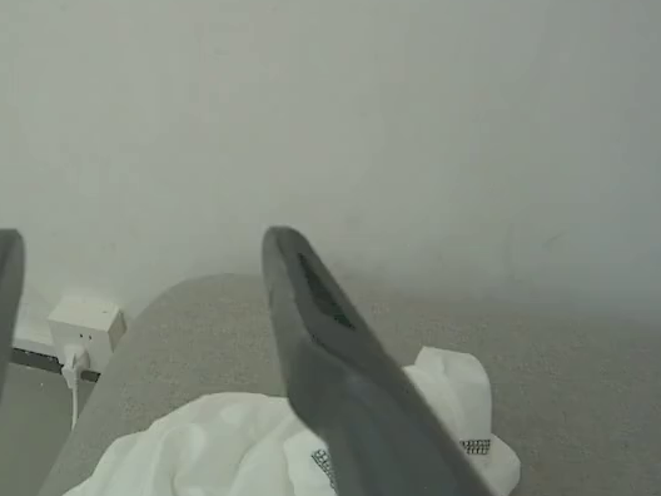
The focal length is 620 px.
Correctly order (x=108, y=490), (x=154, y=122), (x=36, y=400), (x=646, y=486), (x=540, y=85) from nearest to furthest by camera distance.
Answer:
(x=108, y=490) → (x=646, y=486) → (x=540, y=85) → (x=154, y=122) → (x=36, y=400)

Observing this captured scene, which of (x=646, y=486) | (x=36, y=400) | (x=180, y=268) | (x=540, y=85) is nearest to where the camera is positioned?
(x=646, y=486)

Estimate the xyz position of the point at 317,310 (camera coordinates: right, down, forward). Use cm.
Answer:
(-0.2, 0.9, 8.9)

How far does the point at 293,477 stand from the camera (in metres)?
0.342

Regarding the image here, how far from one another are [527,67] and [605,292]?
0.787ft

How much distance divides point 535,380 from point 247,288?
0.720ft

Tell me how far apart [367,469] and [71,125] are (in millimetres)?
620

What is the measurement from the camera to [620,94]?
1.722ft

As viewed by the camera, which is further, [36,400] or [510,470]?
[36,400]

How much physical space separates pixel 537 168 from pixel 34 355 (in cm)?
72.7

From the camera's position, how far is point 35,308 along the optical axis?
0.812 metres

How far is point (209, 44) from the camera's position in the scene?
53.4 cm

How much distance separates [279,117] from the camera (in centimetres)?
57.5

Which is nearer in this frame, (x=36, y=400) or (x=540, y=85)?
(x=540, y=85)

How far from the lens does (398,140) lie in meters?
0.576

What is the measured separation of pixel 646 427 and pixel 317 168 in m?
0.313

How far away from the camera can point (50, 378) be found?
892 mm

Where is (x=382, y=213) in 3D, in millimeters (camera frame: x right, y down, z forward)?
(47, -33, 631)

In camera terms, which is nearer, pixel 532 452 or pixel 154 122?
pixel 532 452

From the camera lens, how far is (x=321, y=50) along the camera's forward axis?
0.529 m

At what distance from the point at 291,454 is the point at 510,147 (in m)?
0.336

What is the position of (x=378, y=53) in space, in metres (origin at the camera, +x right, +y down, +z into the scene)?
(0.040, -0.161, 0.526)

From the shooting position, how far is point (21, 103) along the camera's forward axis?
599 millimetres
